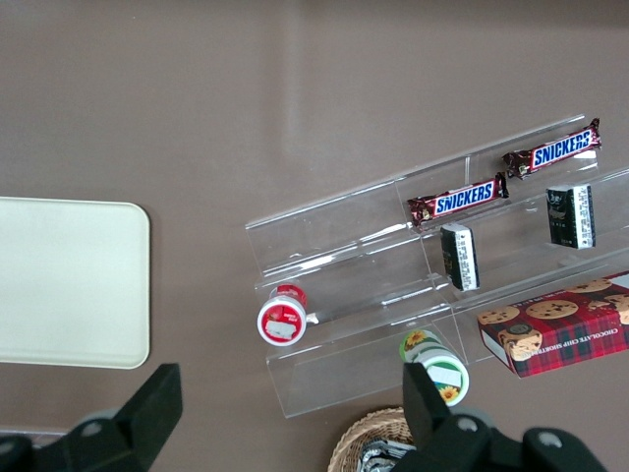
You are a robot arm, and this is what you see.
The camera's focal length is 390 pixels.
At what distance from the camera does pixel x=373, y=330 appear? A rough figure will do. 541 millimetres
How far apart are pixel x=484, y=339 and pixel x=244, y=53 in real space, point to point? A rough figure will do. 493 millimetres
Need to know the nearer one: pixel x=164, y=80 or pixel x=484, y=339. Pixel x=484, y=339
